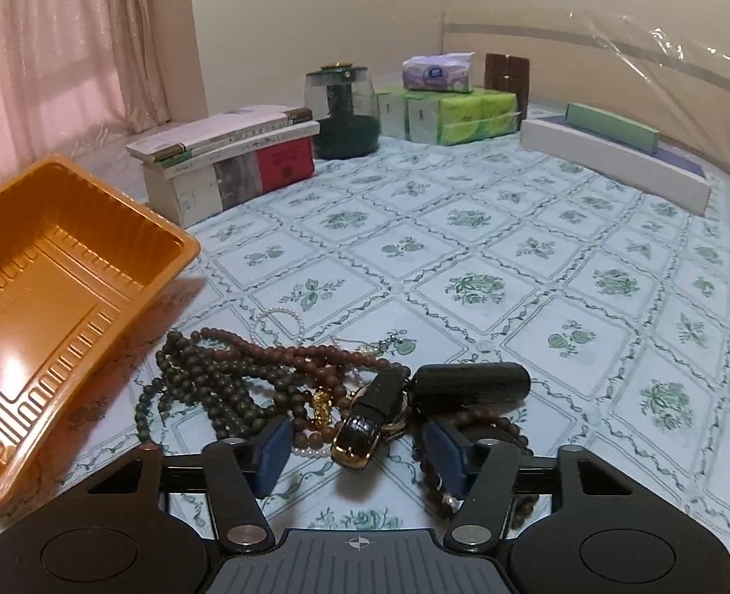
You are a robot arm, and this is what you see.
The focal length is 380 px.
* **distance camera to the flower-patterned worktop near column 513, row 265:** 325 mm
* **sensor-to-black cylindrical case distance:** 196 mm
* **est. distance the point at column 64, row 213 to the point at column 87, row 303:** 108 mm
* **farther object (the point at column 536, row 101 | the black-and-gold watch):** The point at column 536, row 101
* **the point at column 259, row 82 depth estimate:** 1230 mm
